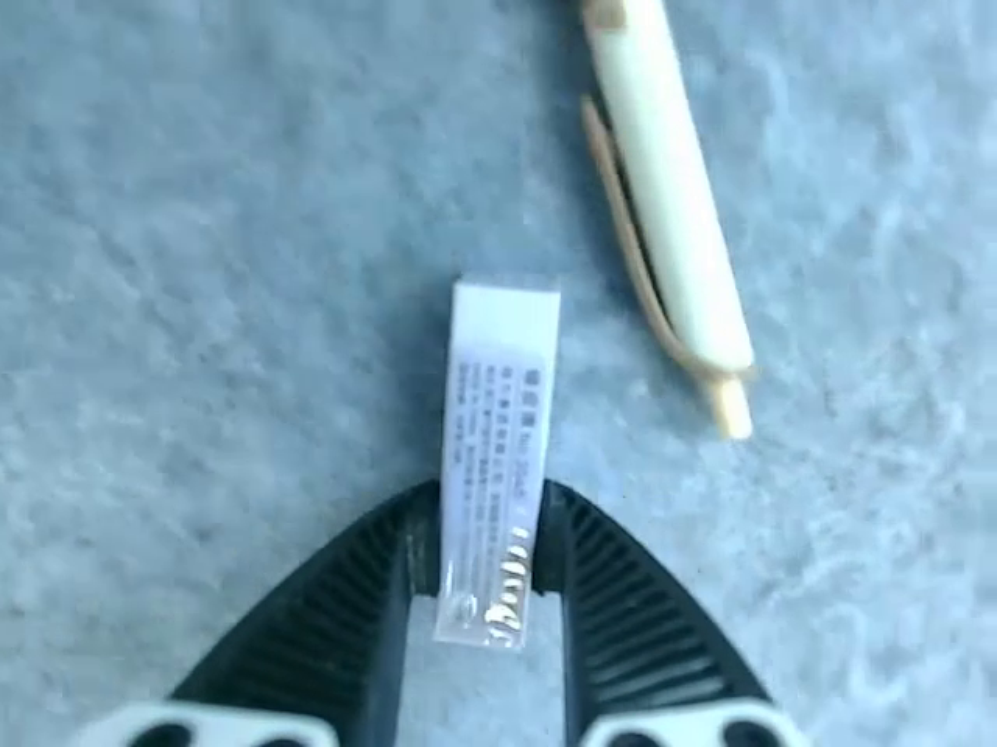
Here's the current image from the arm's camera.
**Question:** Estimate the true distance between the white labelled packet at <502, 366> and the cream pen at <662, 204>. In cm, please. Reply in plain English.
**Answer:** The distance is about 3.2cm.

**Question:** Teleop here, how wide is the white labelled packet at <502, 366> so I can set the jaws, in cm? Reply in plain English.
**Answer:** It's about 1.6cm across.

